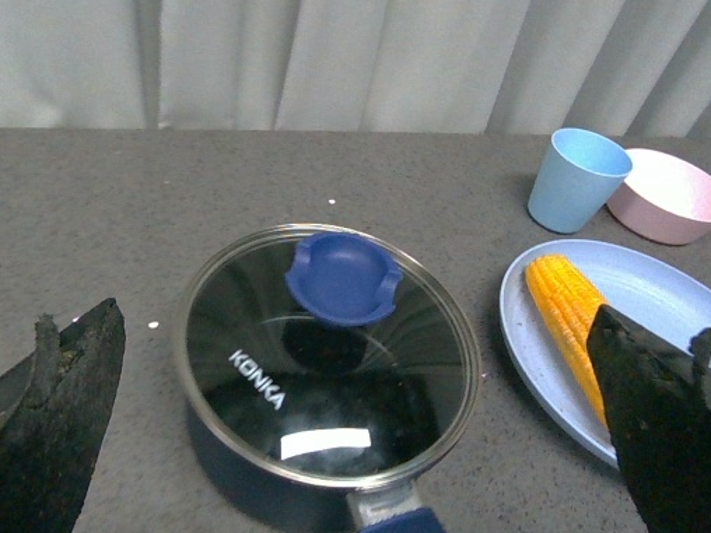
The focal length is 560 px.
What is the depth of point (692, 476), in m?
0.075
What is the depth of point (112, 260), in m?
0.445
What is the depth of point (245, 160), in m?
0.573
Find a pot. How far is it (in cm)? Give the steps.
Pixel: (328, 358)
Endpoints: (175, 354), (472, 407)
Apparent size = √((472 − 175)² + (407 − 354)²) = 302 px
Real size ≈ 15.7 cm
Depth = focal length × real size ÷ apparent size = 560 × 15.7 ÷ 302 = 29.1 cm
